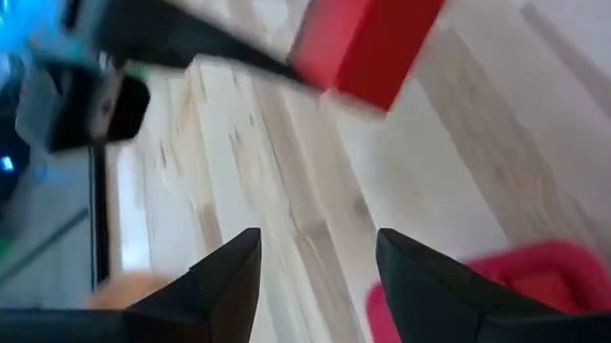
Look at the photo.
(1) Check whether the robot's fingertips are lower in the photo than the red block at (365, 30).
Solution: Yes.
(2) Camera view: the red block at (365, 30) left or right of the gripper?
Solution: Right.
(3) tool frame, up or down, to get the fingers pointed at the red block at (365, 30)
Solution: Up.
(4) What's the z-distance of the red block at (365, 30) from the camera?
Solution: Approx. 10.8 cm.
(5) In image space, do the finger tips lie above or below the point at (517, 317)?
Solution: Above.
